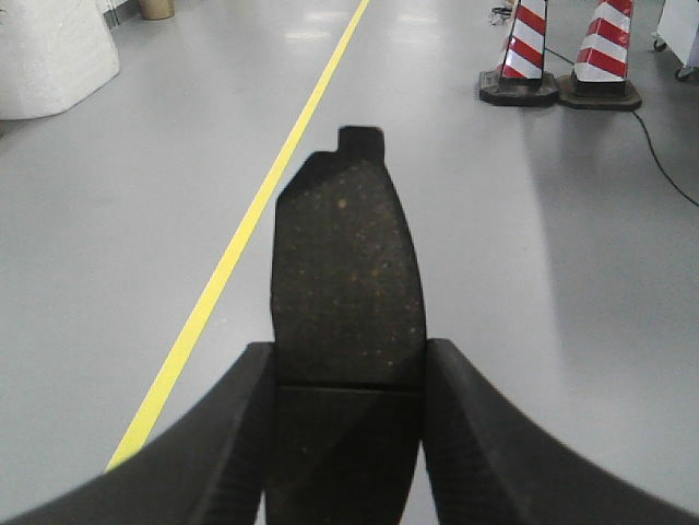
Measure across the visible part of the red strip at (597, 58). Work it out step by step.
Actual size: about 21.4 cm
Edge pixels: (580, 53), (626, 69)
Size in pixels = sqrt((626 - 580)^2 + (69 - 53)^2) = 49 px
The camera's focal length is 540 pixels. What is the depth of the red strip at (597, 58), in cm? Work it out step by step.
Distance from the camera = focal length * actual size / size in pixels = 540 * 21.4 / 49 = 235.8 cm
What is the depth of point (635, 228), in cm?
178.0
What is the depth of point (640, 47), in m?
3.099
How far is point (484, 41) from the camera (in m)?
3.282
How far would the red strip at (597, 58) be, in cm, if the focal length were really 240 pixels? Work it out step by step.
Distance from the camera = focal length * actual size / size in pixels = 240 * 21.4 / 49 = 104.8 cm
